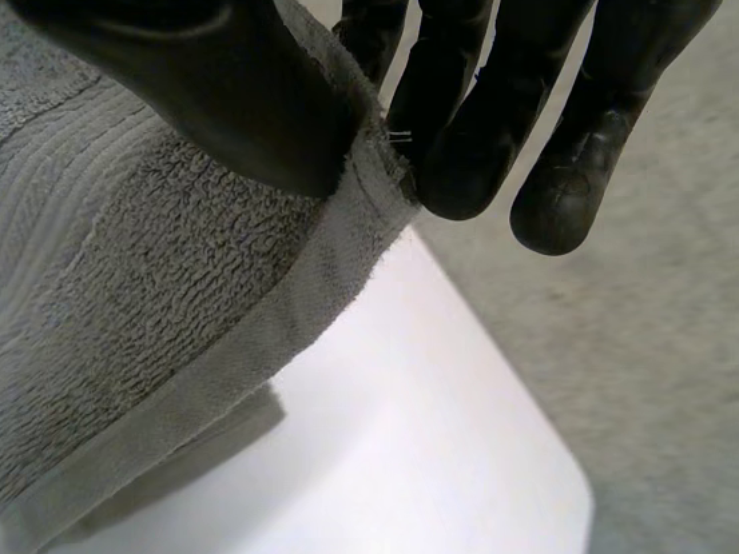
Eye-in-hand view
If I'm looking through this camera, how far away is the spot at (481, 437)?
Maybe 21.4 inches.
If I'm looking through this camera, how far away is the spot at (714, 434)?
Maybe 24.0 inches.
If I'm looking through this camera, how far away is the spot at (529, 393)?
Maybe 27.9 inches.
If I'm looking through this camera, how far away is the spot at (442, 343)?
Maybe 24.3 inches.
If I'm looking through this camera, how far away is the spot at (488, 248)?
Maybe 27.8 inches.
If I'm looking through this camera, how far away is the spot at (702, 471)?
Maybe 24.6 inches.
Checking: how far is the spot at (290, 547) from my camera right now?
Somewhere near 12.5 inches.
